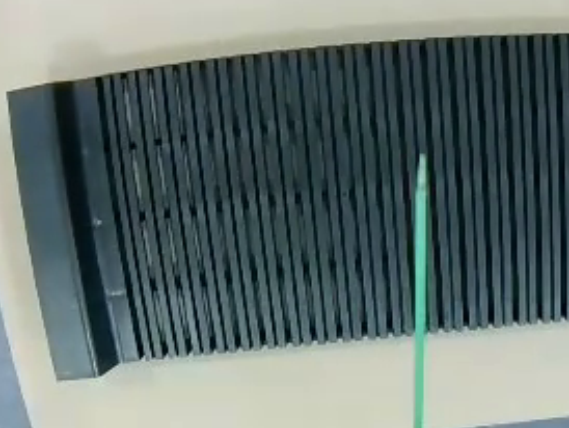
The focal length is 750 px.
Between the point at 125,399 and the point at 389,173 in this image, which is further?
the point at 125,399

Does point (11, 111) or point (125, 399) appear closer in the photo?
point (11, 111)

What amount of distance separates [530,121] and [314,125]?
12.9 centimetres

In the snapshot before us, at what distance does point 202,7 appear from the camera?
0.45 meters

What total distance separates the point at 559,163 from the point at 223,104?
205mm

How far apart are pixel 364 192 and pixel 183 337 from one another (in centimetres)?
14.5

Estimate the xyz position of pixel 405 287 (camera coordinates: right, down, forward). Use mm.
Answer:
(74, 45, 448)

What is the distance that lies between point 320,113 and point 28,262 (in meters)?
0.22

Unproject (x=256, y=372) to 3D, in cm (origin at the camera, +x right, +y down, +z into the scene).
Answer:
(-2.0, 10.5, 48.8)

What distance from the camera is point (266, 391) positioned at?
490mm

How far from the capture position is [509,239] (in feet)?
1.44

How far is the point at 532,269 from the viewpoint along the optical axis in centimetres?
43.9

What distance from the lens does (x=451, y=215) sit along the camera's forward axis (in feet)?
1.43

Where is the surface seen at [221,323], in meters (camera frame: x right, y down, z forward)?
(-0.041, 0.068, 0.464)

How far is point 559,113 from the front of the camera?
42.4 centimetres

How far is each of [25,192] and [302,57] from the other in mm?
182

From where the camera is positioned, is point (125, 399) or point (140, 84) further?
point (125, 399)

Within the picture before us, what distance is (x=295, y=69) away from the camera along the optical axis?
0.43 m

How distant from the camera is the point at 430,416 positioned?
482 mm

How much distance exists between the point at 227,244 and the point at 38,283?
12.0 centimetres

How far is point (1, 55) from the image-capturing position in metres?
0.46
